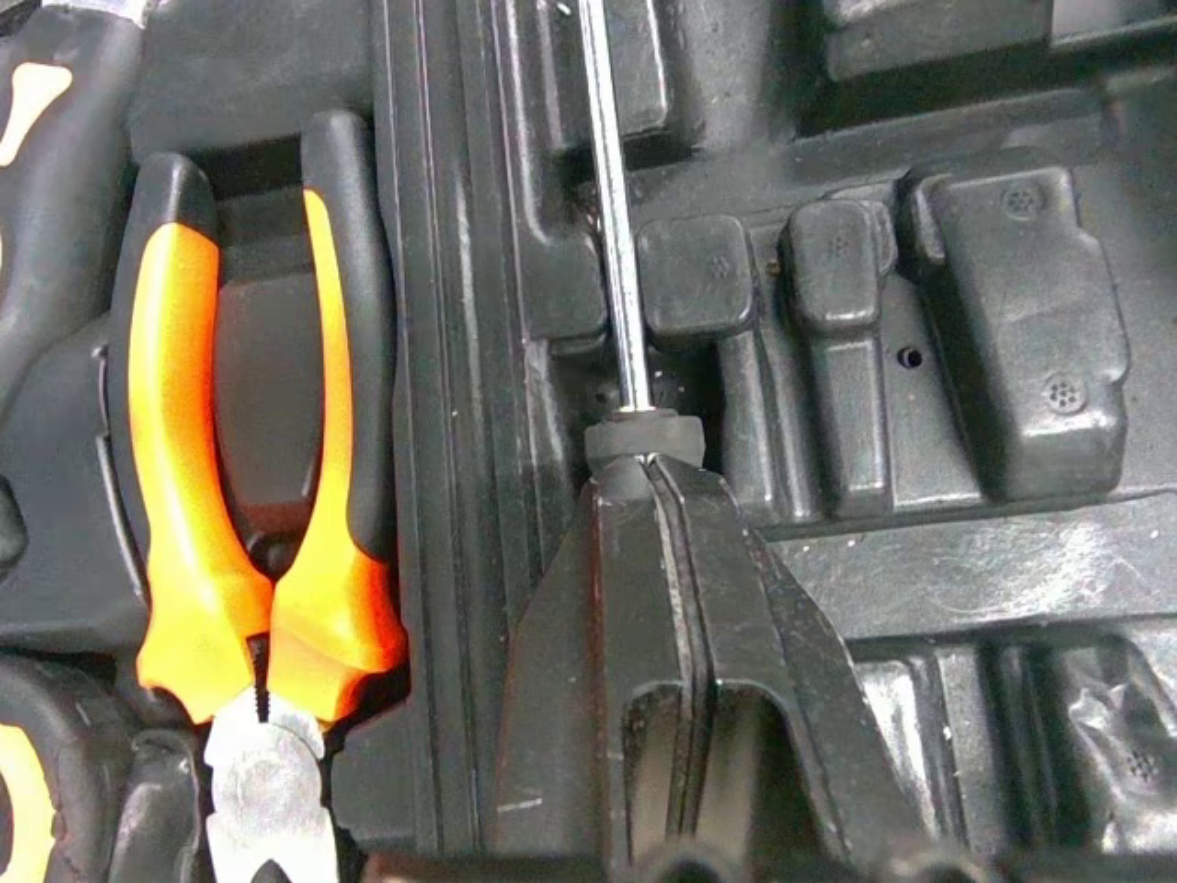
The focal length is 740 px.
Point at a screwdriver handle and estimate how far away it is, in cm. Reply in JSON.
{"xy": [337, 633], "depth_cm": 10.9}
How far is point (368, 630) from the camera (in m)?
0.11
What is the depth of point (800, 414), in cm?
10.9
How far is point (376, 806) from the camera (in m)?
0.10
